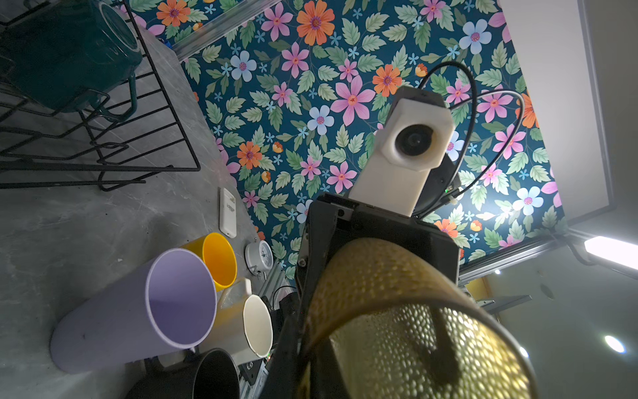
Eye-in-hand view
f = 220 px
Question: Tell me which of pixel (x=112, y=342) and pixel (x=346, y=44) is more distant from the lens.
Answer: pixel (x=346, y=44)

Question: Could you check which is nearer to the camera, pixel (x=53, y=61) or pixel (x=266, y=384)?
Answer: pixel (x=266, y=384)

Question: How much distance lies between pixel (x=53, y=61) and pixel (x=133, y=201), point to point, in cm?
Answer: 18.1

Question: Between pixel (x=133, y=201) and pixel (x=196, y=329), which is further from where the shot was taken?
Answer: pixel (x=133, y=201)

Question: Tell me the distance between pixel (x=196, y=329) and pixel (x=266, y=384). Give it in cm.
Answer: 20.7

Question: Can you tell how far pixel (x=143, y=281) is from the camera, in cm?
Answer: 18.3

Question: If you stretched a string from pixel (x=143, y=281) straight to pixel (x=112, y=342), how long would it be, in cm?
Answer: 5.6

